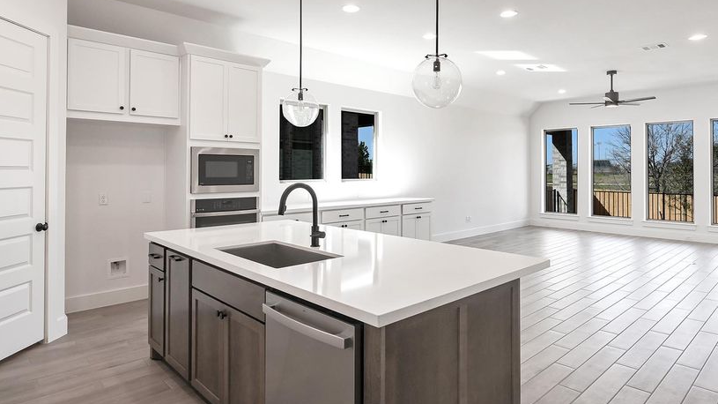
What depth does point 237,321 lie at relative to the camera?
2.05m

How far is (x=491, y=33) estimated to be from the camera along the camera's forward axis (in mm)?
5074

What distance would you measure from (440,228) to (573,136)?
4038 mm

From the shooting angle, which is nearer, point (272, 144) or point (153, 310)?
point (153, 310)

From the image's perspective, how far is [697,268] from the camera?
5.67m

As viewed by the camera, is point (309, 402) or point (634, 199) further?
point (634, 199)

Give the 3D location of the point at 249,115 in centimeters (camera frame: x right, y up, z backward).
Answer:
(-108, 86, -465)

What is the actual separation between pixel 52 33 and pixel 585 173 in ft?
30.5

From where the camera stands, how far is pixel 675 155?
8314 millimetres

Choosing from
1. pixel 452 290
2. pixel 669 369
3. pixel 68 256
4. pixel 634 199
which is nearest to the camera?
pixel 452 290

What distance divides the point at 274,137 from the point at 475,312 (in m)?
4.43

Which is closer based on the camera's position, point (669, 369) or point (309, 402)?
point (309, 402)

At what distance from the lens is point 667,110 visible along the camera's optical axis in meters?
8.24

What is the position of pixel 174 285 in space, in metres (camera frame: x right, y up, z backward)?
(-1.05, -0.48, -2.66)

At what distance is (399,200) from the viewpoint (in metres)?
6.45

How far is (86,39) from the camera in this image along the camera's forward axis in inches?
152

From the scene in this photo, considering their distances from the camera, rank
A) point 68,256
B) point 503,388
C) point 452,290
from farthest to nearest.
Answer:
point 68,256, point 503,388, point 452,290

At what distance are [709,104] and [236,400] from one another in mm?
9243

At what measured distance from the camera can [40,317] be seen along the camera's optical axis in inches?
135

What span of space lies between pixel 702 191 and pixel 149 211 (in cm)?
891

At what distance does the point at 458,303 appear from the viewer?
163 cm

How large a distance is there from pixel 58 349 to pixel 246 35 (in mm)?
3426

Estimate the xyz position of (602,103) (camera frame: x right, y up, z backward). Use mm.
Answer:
(4364, 1756, -7953)
